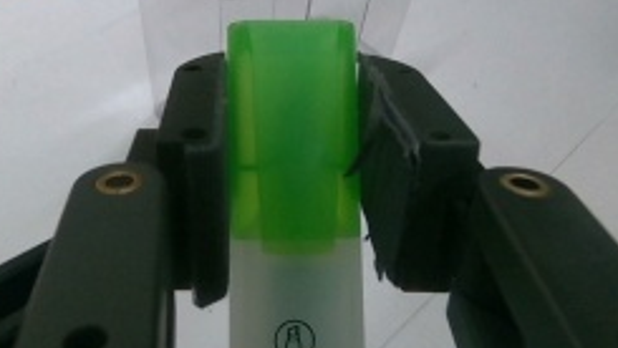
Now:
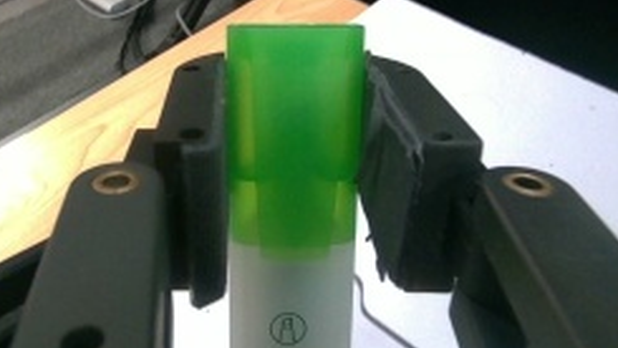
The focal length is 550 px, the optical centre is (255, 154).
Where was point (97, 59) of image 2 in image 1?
out of view
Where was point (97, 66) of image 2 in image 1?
out of view
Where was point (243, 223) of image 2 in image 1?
moved
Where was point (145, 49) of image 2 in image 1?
out of view
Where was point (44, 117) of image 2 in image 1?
out of view
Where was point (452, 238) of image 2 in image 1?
on the gripper
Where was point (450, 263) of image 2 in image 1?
on the gripper
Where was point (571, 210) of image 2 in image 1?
on the gripper
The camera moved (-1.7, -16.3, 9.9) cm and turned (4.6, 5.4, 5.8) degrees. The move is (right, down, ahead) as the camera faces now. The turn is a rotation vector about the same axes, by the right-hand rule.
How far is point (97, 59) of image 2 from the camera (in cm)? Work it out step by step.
In image 1: out of view, so can't triangulate
Depth ≈ 146.0 cm
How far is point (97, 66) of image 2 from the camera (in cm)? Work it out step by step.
In image 1: out of view, so can't triangulate
Depth ≈ 143.8 cm
